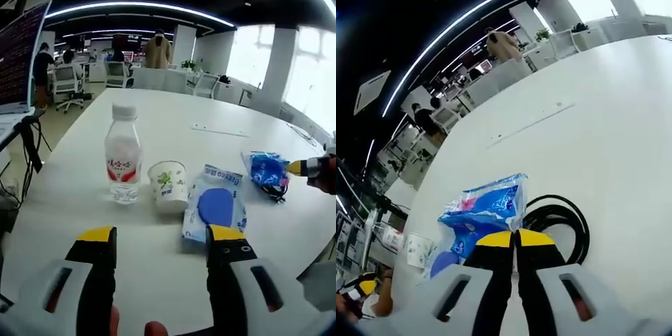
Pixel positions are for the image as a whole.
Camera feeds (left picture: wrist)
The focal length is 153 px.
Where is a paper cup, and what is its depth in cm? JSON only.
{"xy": [168, 184], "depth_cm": 24.3}
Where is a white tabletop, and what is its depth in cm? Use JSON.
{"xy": [229, 144], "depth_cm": 51.3}
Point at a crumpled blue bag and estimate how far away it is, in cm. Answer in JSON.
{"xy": [265, 168], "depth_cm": 29.8}
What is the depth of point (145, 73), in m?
1.040
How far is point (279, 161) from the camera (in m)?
0.297
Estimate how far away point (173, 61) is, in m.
4.878
